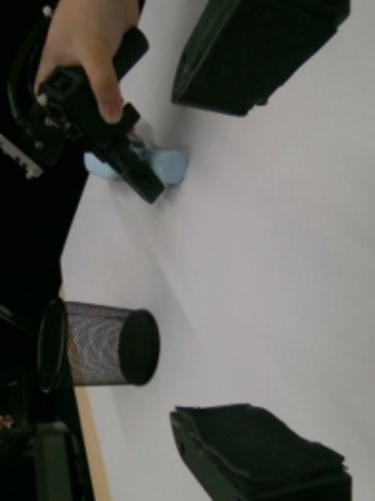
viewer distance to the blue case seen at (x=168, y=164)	34.6 cm
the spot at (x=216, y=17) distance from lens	8.0 cm
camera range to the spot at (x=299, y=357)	20.7 cm
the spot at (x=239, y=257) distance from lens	26.9 cm
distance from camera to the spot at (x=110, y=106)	28.9 cm
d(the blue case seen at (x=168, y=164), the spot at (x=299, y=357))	22.4 cm
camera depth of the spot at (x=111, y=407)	40.4 cm
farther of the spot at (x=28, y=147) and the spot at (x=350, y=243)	the spot at (x=28, y=147)
